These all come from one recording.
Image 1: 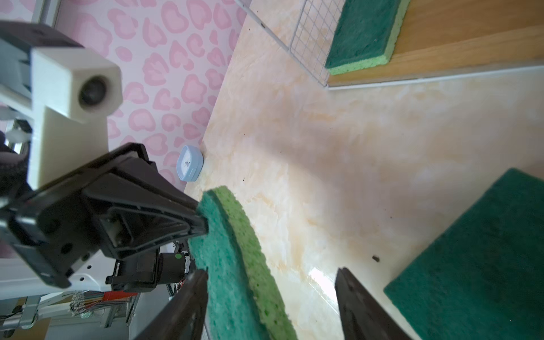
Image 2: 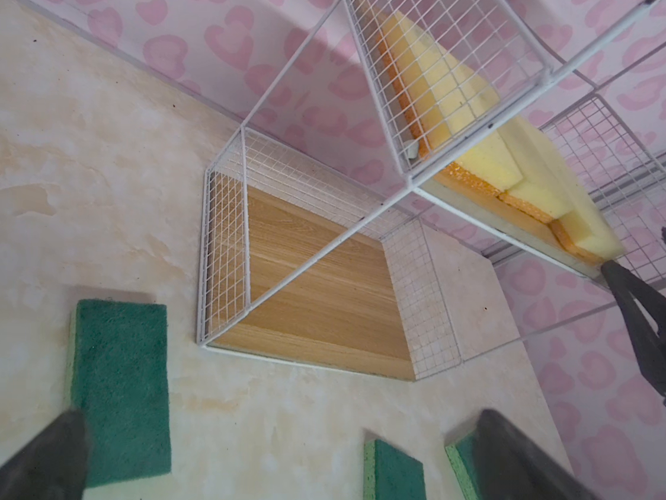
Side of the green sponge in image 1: right.
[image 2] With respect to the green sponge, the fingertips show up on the right side of the frame.
